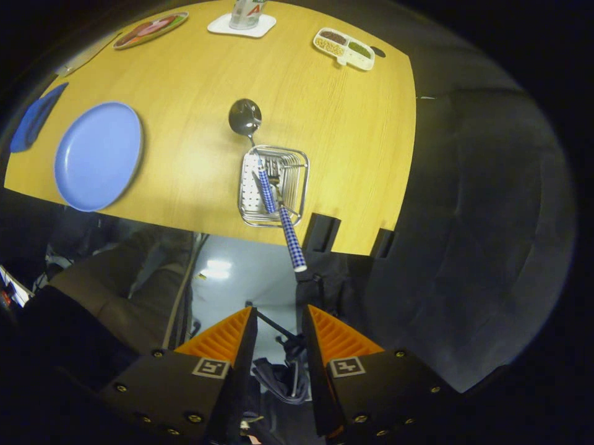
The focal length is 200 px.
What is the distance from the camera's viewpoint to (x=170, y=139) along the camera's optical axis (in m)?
0.25

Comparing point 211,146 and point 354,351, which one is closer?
point 354,351

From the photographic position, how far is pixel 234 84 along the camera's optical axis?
25.2 cm

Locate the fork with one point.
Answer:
[290,238]

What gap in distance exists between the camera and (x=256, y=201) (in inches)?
12.59

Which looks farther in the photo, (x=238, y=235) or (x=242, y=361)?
(x=238, y=235)

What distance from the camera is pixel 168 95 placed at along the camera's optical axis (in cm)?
21.8

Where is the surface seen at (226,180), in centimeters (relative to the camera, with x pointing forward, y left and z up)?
(30.5, 11.5, 8.0)

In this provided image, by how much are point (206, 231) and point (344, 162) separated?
29.1 cm

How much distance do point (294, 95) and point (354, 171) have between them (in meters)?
0.21

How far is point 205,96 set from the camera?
24.5cm

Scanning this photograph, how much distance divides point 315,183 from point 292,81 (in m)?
0.24

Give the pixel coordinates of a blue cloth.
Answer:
(33, 117)

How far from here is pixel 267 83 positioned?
0.27 metres

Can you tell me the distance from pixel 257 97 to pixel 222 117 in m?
0.07

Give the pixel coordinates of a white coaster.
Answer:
(260, 31)

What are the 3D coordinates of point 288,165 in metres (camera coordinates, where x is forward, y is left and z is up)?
(0.323, 0.013, 0.109)

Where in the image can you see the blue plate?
[98,154]

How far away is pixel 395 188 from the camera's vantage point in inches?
16.50

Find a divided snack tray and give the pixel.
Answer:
(344, 48)

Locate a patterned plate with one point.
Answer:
(151,29)

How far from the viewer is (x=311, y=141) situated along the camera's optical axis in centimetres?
32.9
